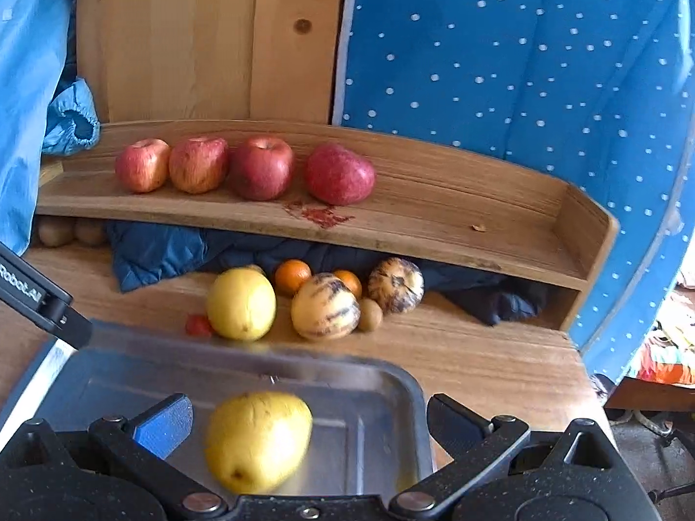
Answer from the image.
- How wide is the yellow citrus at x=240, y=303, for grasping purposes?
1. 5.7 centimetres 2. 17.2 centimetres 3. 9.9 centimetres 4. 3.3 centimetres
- 1
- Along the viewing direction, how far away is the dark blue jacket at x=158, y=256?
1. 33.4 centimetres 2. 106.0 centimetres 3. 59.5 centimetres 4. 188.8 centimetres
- 1
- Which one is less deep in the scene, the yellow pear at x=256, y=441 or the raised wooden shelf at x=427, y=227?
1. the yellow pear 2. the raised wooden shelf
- 1
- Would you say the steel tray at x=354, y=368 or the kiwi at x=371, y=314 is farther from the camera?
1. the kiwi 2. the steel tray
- 1
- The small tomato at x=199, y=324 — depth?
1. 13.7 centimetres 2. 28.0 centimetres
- 2
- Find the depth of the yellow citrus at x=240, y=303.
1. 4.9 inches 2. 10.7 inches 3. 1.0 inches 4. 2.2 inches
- 2
